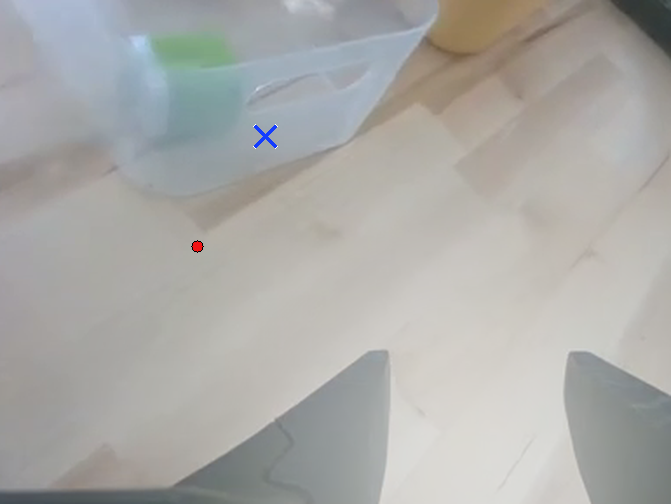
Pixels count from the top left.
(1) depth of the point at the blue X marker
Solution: Around 0.278 m
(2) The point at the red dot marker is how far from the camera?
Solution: Around 0.245 m
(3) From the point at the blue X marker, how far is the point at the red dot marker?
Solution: Around 0.067 m
